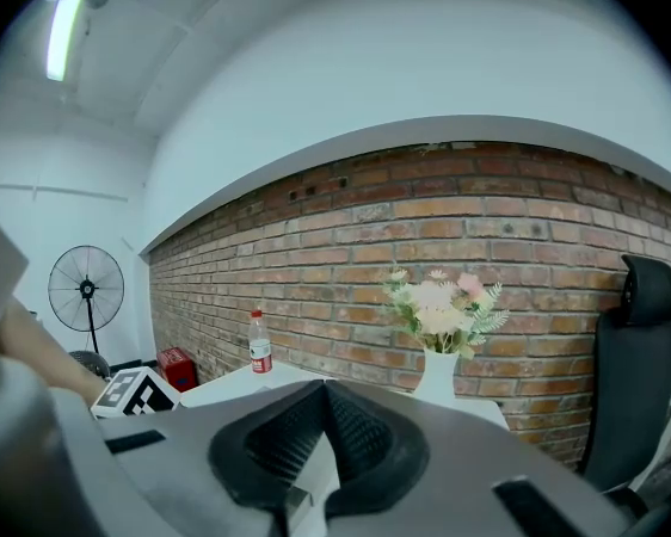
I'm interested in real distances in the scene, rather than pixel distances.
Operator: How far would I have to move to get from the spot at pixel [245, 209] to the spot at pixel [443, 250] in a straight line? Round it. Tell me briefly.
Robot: It comes to 30 in.
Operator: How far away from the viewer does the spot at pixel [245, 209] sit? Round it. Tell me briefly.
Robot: I'd say 29 in.
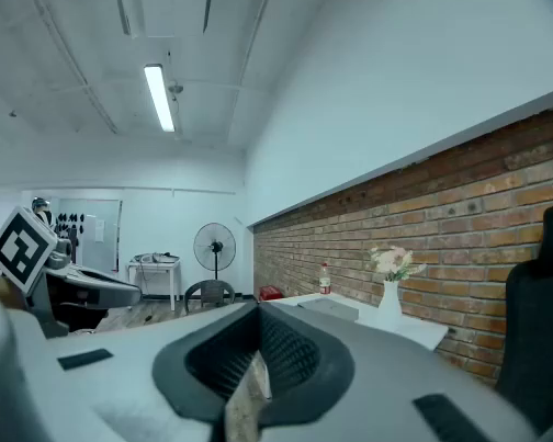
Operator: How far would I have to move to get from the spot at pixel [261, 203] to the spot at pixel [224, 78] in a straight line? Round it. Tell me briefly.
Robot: It comes to 68 in.
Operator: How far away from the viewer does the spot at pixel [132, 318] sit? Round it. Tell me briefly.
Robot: I'd say 64 in.
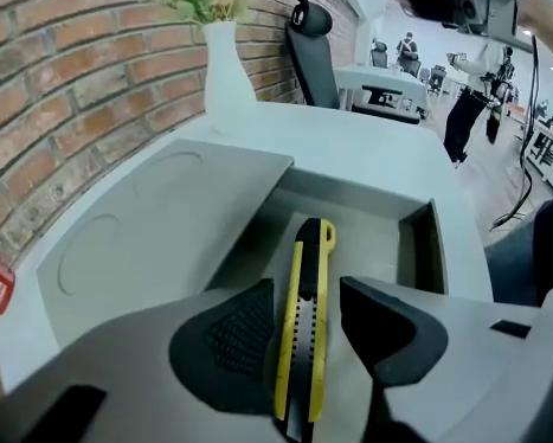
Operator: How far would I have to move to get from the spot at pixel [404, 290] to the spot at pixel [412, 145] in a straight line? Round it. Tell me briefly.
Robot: It comes to 13 in.
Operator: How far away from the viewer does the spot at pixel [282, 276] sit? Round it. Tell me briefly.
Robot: I'd say 7 in.
